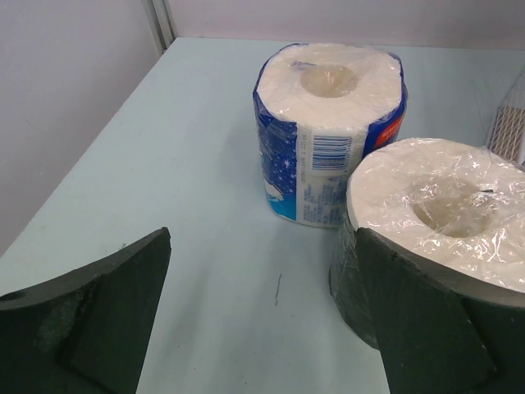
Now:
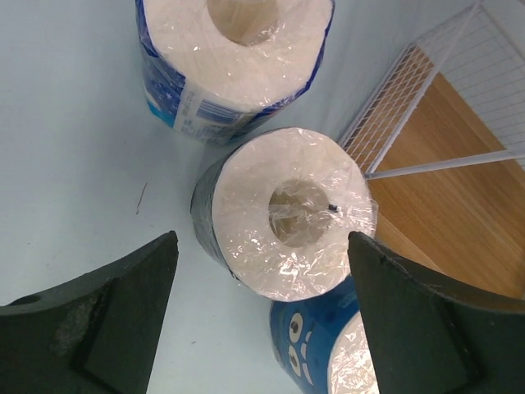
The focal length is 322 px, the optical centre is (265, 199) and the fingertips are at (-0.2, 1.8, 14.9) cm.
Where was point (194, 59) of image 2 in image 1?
[301, 110]
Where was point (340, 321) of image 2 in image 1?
out of view
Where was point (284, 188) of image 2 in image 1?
[419, 183]
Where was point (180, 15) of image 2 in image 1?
[284, 93]
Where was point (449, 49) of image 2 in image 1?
out of view
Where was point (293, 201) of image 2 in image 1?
[435, 192]
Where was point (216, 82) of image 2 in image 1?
[322, 118]
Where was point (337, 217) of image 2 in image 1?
[499, 197]
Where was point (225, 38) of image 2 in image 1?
[321, 97]
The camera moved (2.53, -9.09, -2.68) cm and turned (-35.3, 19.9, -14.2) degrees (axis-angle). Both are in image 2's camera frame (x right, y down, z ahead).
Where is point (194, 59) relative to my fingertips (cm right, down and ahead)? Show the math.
Same point in image 1: (301, 110)
Lens distortion: small
With the camera's turn undone = (301, 110) rotated by (35.3, -19.9, 14.2) degrees = (241, -193)
Parallax in y = -193 - 59 = -252 px
Pixels from centre = -193 - 199 = -392 px
Depth = (focal length * move down - pixels from centre * move ahead) / parallax = (322 * (-9.09) - (-392) * (-2.68)) / (-252) = (-2926.98 - 1050.56) / (-252) = -3977.54 / (-252) = 15.8 cm
Right of the camera = (x - centre x) * depth / focal length = (194 - 265) * 15.8 / 322 = -3.5 cm
Down from the camera = (y - centre y) * depth / focal length = (59 - 199) * 15.8 / 322 = -6.9 cm
From the fingertips = (right, down, depth) - fingertips = (-3.5, -6.9, 15.8) - (-0.2, 1.8, 14.9) = (-3.3, -8.7, 0.9) cm
If I closed now, would that point be between the fingertips? no
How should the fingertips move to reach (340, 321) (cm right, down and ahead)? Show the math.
Same point in image 1: out of view, so can't triangulate
Estimated depth ≈ 20.0 cm
Right of the camera = (x - centre x) * depth / focal length = (340 - 265) * 20.0 / 322 = 4.7 cm
Down from the camera = (y - centre y) * depth / focal length = (321 - 199) * 20.0 / 322 = 7.6 cm
From the fingertips = (right, down, depth) - fingertips = (4.7, 7.6, 20.0) - (-0.2, 1.8, 14.9) = (4.9, 5.8, 5.1) cm
If I closed now, would that point be between the fingertips? no
